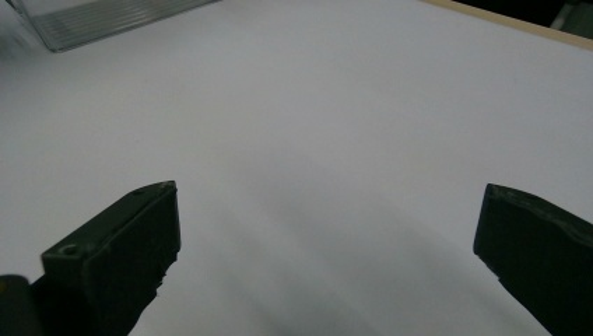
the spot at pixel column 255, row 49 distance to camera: 288mm.
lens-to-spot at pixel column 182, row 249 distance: 154mm.
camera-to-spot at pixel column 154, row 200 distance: 76mm.
